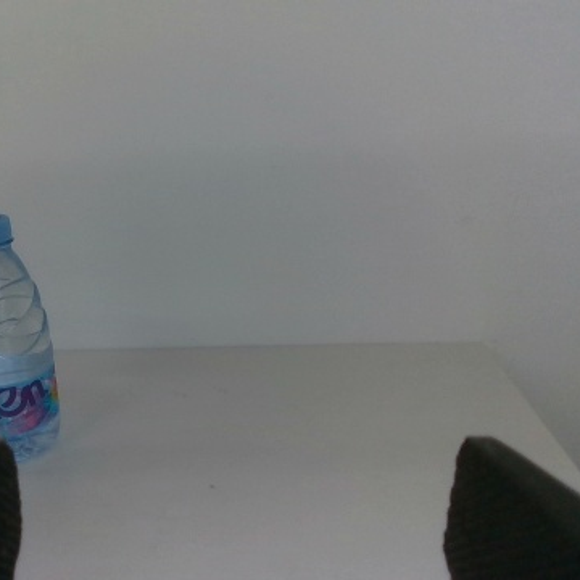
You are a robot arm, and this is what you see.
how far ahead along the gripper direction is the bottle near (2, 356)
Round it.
0.32 m.

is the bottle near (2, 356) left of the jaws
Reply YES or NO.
YES.

